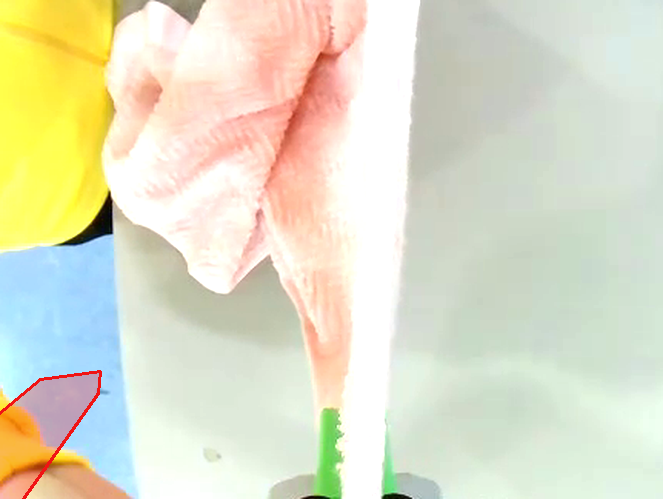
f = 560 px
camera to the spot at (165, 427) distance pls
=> about 56.8 cm
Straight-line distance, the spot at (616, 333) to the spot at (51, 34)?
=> about 57.1 cm
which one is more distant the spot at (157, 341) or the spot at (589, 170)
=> the spot at (157, 341)
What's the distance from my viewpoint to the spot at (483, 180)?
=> about 46.7 cm
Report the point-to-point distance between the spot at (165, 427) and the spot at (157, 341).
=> about 9.8 cm
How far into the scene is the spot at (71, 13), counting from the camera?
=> about 45.1 cm
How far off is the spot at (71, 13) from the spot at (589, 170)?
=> about 48.8 cm
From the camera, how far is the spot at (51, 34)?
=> about 43.0 cm
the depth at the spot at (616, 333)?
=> about 45.5 cm
